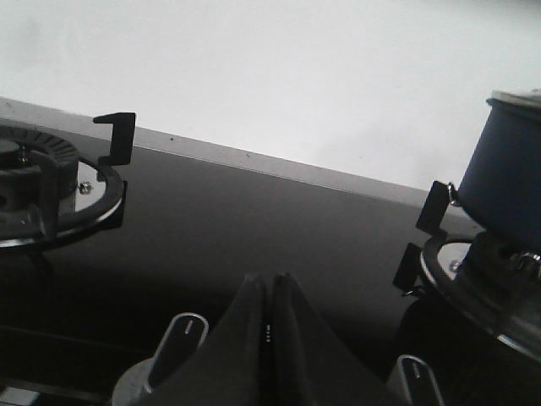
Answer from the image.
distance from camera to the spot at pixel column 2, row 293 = 0.225 meters
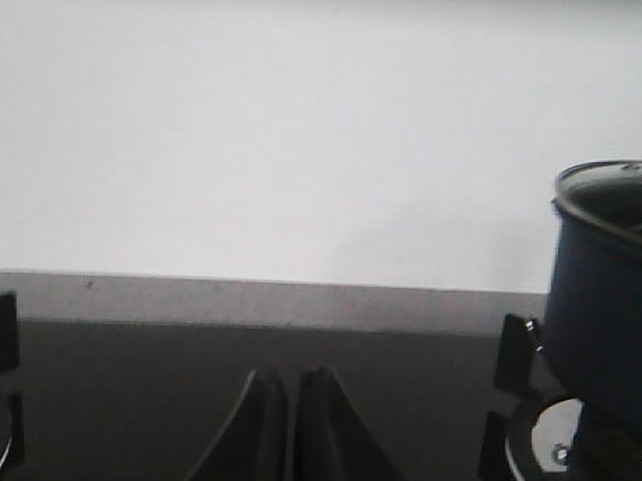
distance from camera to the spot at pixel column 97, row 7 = 0.492 meters
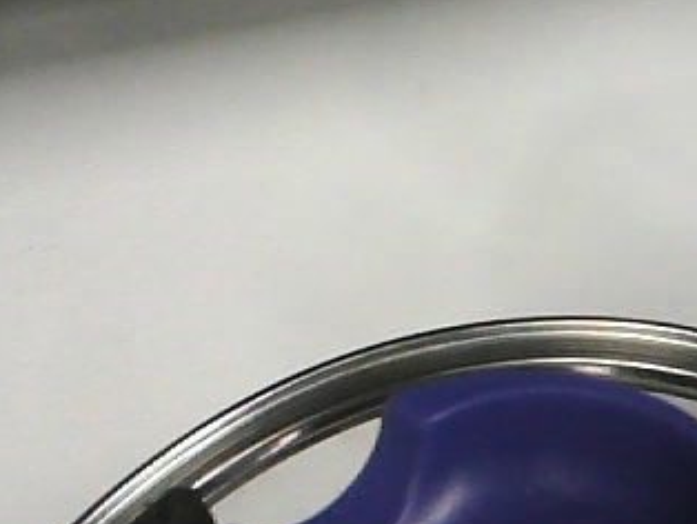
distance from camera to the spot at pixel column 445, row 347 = 0.175 meters
